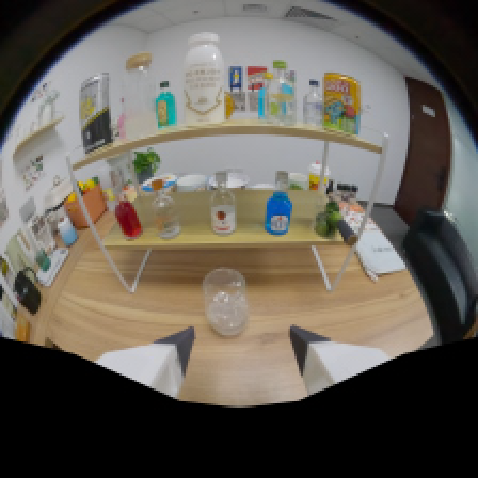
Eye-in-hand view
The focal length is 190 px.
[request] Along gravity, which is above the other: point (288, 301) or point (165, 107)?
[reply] point (165, 107)
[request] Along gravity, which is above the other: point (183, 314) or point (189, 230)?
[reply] point (189, 230)
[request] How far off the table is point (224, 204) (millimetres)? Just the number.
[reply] 214
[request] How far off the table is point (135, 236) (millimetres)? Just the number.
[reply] 163
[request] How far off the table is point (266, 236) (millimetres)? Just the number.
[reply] 158
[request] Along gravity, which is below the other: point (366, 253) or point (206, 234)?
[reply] point (366, 253)
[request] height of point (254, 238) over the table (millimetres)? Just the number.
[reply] 158
